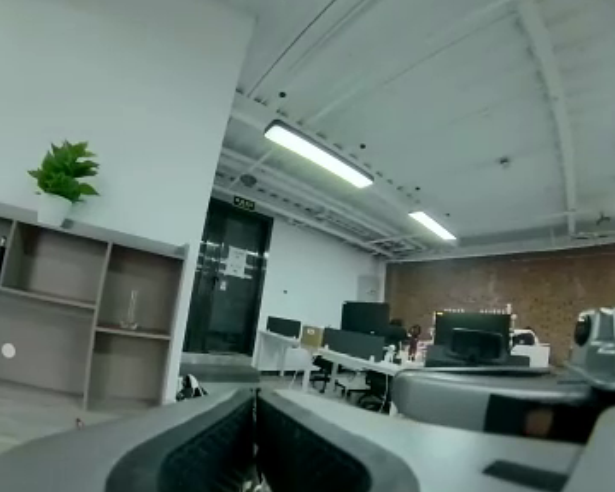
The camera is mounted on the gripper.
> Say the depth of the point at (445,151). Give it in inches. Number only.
101.0
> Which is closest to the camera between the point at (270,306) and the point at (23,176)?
point at (23,176)
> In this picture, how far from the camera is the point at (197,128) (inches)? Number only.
39.9
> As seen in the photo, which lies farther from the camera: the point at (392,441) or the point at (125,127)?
point at (125,127)
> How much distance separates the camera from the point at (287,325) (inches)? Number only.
136.5
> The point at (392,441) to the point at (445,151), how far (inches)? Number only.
120.4
